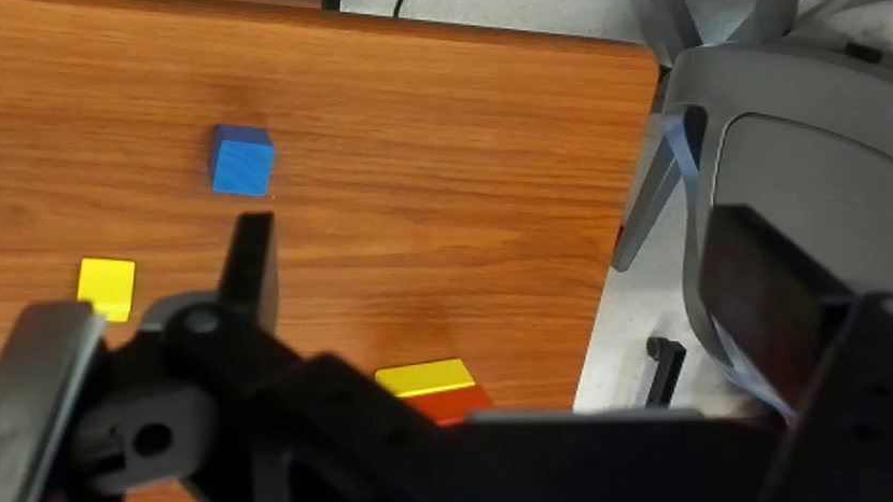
Input: camera to the plain orange block at [468, 395] distance pls
[cm] Digits only.
Output: 51.2
Input: Before I do anything, I need to know how wide the blue cube at [242, 148] is. [cm] Digits only.
Output: 3.3
Input: Compute the depth of the blue cube at [242, 148] in camera coordinates. [cm] Digits only.
Output: 42.3
Input: Roughly how far is the blue cube at [242, 148] from the plain orange block at [468, 395] in the actual scene, in cm? Digits only.
Output: 22.7
